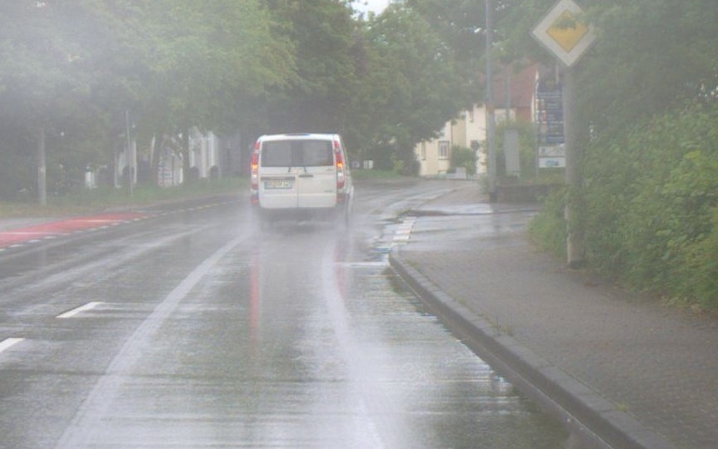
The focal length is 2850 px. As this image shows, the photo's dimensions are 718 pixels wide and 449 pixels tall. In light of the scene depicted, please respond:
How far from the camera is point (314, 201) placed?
175 feet

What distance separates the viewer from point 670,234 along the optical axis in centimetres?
2601

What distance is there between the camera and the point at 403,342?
102 ft

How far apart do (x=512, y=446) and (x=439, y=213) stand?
8.65 ft

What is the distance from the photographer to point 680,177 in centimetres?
2737

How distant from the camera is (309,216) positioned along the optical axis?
53.5 m

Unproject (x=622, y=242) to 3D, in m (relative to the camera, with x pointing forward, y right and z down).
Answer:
(28.77, 2.63, 0.18)

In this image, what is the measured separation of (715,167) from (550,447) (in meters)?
6.46

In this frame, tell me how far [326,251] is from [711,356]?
34809 mm

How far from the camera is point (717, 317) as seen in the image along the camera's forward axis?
2276 cm

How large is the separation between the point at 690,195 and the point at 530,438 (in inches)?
239

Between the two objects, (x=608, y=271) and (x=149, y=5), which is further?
(x=149, y=5)

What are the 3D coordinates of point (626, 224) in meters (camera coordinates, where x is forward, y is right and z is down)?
(28.94, 2.69, 0.00)

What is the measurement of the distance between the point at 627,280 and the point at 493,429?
10.5 ft

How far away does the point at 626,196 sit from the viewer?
28437mm

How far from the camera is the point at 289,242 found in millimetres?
53445

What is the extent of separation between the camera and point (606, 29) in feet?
101

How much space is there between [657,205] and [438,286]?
4.67m

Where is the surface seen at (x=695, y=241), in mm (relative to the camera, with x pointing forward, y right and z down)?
(25115, 2928, 153)
